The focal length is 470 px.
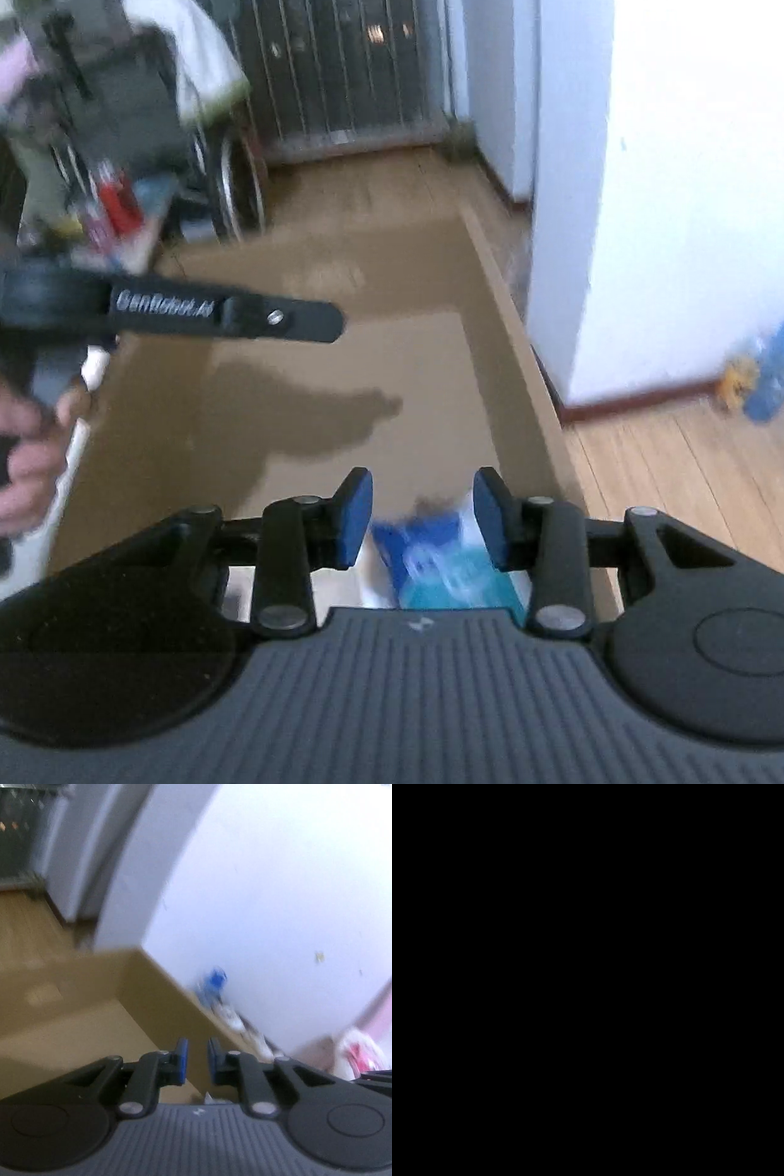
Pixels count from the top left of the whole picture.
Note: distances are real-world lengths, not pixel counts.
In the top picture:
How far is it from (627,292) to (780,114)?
1.476 ft

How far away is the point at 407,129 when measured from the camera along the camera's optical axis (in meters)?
2.096

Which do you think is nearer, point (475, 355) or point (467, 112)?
point (475, 355)

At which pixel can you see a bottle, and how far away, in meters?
(783,366), 0.794 meters

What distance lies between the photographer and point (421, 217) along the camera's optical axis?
0.394 m

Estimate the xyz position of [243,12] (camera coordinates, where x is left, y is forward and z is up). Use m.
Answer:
(0.725, 1.534, 1.722)

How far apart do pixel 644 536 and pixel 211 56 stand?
1374 millimetres

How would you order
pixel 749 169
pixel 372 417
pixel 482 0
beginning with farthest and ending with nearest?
pixel 482 0 → pixel 749 169 → pixel 372 417

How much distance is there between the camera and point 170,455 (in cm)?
34.8

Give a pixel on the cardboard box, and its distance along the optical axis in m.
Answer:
[496, 287], 0.302 m

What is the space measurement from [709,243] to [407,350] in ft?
2.113

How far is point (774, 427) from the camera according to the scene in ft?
2.843

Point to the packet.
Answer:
(445, 562)

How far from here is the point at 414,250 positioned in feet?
1.362

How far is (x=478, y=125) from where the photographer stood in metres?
1.918

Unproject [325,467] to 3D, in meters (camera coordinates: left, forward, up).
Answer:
(0.052, 0.358, -0.058)

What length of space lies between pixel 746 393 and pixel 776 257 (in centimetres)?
36.9

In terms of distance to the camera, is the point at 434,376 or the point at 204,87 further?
the point at 204,87

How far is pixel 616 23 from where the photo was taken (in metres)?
0.412

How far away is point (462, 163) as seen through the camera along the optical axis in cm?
206.4

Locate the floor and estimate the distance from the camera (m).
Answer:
(698, 461), 0.861 m

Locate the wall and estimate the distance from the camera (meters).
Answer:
(762,170), 0.539 meters
